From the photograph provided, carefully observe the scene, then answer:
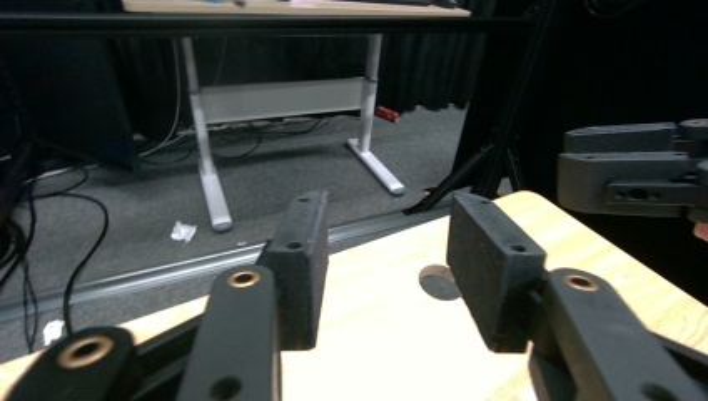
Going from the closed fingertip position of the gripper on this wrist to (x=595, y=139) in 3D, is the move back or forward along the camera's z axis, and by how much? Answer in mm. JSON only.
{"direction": "forward", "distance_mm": 54}

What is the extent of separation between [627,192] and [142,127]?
1.918 m

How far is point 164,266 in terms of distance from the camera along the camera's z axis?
45.01 inches

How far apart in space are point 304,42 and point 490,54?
2.990 feet

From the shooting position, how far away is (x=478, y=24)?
108.1cm

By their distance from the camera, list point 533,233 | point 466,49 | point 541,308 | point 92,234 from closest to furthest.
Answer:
point 541,308 → point 533,233 → point 92,234 → point 466,49

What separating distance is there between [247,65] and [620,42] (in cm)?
144.8

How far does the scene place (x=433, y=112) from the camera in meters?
2.428

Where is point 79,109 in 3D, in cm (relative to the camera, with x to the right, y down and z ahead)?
(-96.7, -32.0, 126.8)

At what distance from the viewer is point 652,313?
37.9 centimetres

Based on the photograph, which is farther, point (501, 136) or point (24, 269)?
point (501, 136)

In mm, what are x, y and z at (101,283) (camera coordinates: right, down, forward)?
(-753, 249, 1072)

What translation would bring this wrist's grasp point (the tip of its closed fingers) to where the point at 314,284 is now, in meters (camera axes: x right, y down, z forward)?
(-0.019, 0.011, -0.035)

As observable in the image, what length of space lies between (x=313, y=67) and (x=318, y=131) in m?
0.337

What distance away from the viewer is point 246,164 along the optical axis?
5.487 ft

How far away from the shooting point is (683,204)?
12.5 cm

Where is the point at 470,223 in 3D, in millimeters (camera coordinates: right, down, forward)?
(29, 6, 89)

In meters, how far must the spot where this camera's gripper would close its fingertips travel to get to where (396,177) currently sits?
1.636

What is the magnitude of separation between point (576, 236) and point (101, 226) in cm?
144.0

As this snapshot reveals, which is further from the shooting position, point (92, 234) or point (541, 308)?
point (92, 234)

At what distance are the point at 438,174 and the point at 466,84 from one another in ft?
3.400

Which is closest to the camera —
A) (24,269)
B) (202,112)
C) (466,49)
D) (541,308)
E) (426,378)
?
(541,308)

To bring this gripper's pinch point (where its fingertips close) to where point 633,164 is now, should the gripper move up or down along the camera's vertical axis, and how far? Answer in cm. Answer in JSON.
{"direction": "up", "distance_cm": 2.0}

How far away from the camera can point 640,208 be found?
0.439 feet

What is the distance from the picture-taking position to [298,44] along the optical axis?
1747 mm

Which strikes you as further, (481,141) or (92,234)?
(481,141)

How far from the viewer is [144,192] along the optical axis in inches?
57.02
